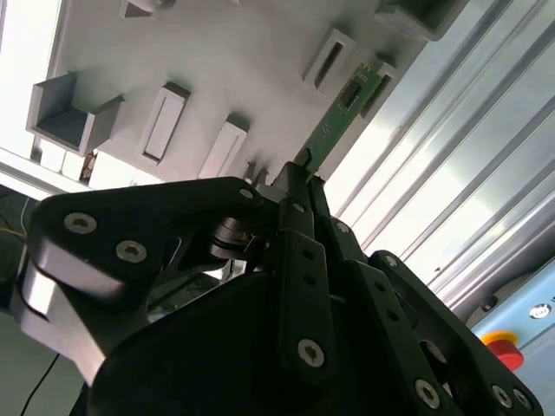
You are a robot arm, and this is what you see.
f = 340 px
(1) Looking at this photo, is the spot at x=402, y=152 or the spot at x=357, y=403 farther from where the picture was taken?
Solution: The spot at x=402, y=152 lies farther out.
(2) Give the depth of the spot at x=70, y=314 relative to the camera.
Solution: Maybe 6.6 cm.
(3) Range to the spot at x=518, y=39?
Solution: Estimated at 22.1 cm.
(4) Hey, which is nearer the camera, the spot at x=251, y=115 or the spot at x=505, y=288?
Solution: The spot at x=251, y=115 is closest.
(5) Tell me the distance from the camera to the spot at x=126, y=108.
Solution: The spot at x=126, y=108 sits about 24.4 cm away.
